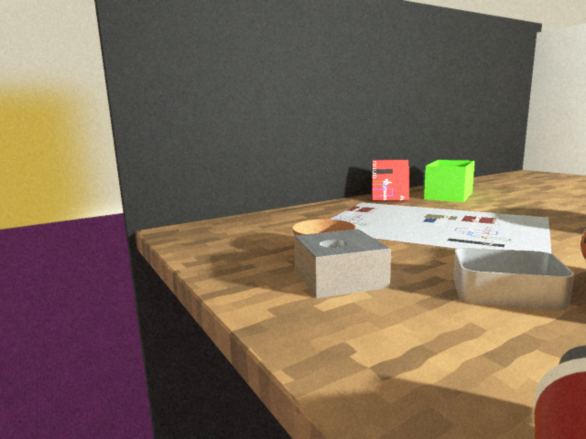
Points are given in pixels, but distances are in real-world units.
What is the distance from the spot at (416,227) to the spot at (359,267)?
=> 0.25 m
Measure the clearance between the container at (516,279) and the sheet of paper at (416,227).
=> 0.07 m
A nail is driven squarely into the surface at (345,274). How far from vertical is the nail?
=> 90 deg
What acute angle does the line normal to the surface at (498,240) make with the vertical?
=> 0 deg
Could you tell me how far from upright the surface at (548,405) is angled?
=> 28 deg
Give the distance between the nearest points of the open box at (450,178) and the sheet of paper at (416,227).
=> 0.07 m
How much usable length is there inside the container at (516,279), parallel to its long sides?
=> 0.08 m
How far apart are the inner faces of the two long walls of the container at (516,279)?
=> 0.06 m
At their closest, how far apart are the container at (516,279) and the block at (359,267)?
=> 0.06 m
